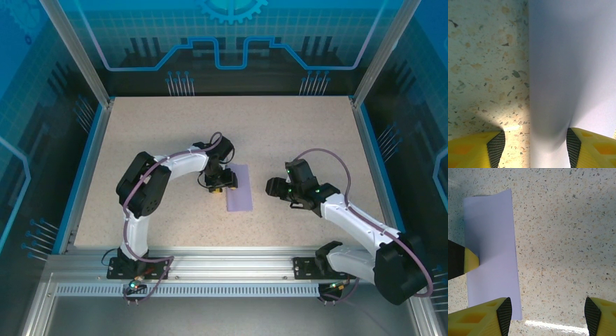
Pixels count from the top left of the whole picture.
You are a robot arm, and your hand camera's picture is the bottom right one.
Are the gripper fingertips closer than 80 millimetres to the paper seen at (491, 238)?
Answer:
no
